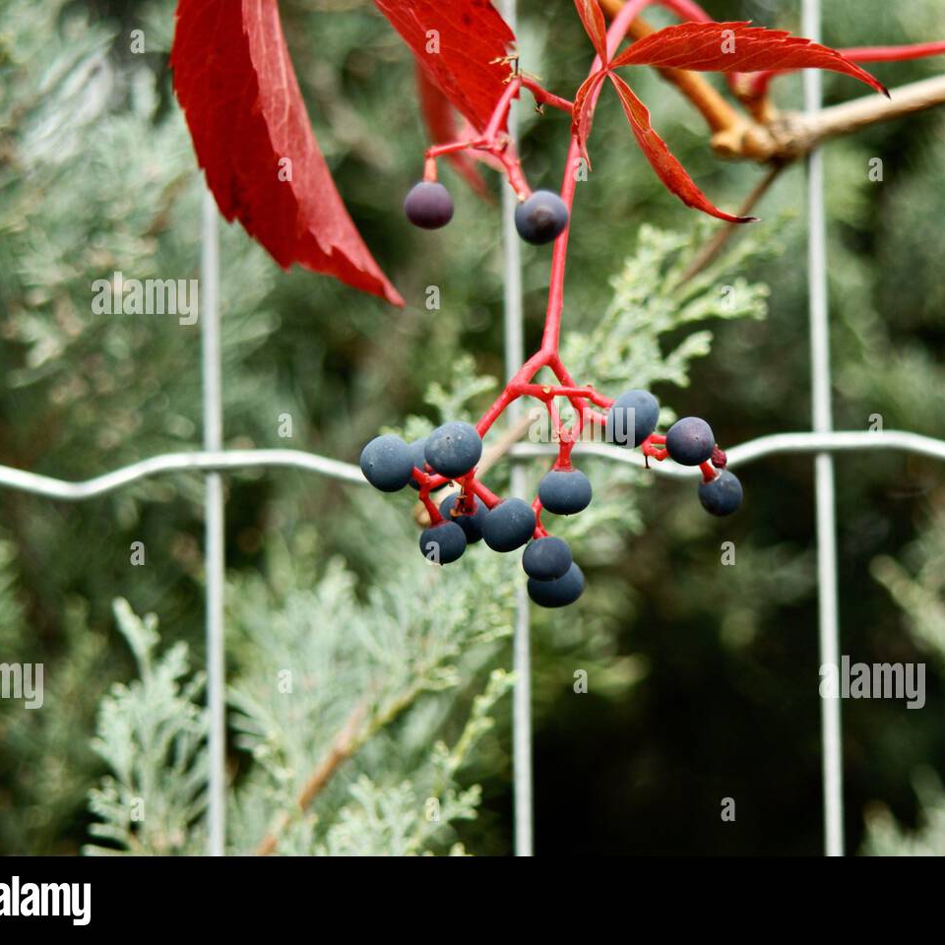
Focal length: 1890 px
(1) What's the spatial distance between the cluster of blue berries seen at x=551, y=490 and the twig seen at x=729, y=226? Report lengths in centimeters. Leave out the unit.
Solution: 11.1
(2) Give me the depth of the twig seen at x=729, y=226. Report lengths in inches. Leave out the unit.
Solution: 13.6
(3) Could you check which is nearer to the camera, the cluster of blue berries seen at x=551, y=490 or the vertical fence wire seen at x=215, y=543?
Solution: cluster of blue berries
